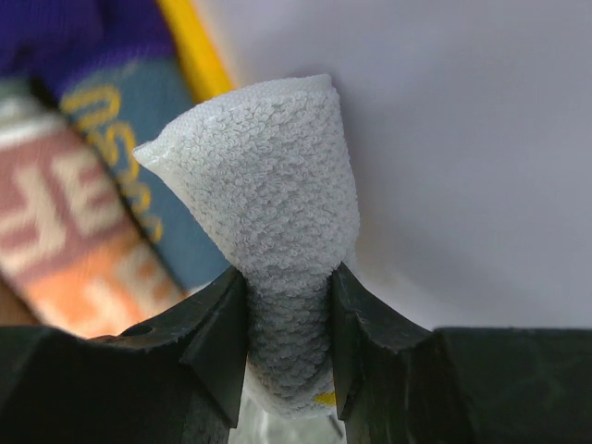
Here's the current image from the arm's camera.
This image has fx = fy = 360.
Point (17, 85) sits 16.7 centimetres from the camera.
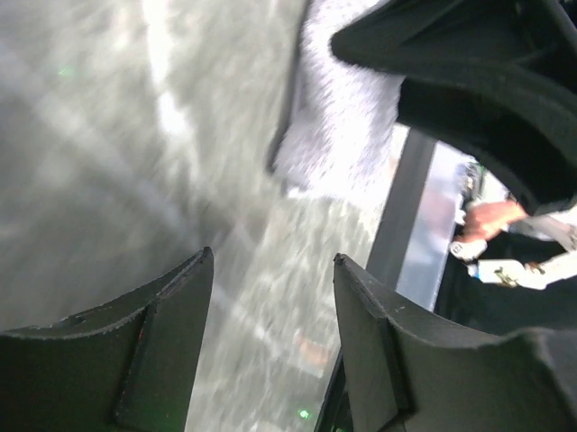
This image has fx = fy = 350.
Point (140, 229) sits 12.4 centimetres from the camera.
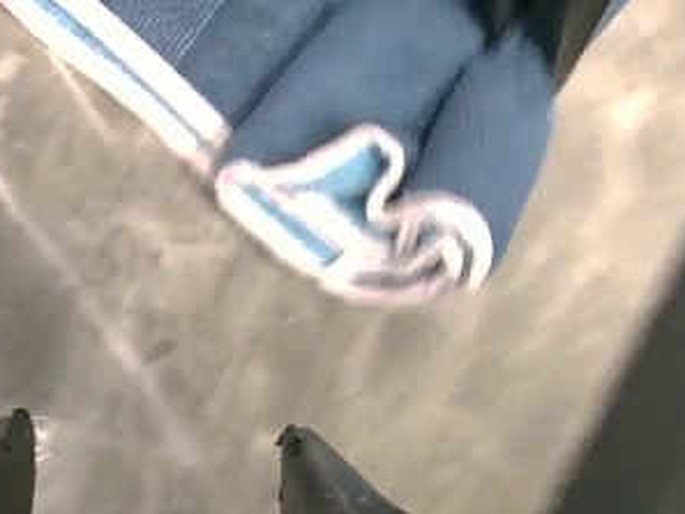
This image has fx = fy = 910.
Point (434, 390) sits 27.9 centimetres from the camera.
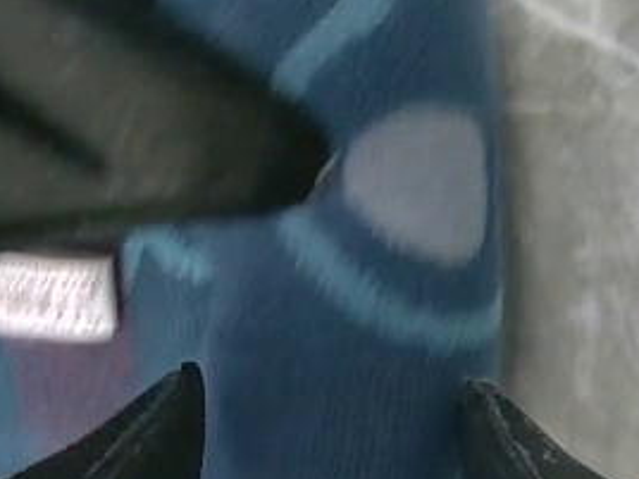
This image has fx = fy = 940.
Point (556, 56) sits 17.0 centimetres from the camera.
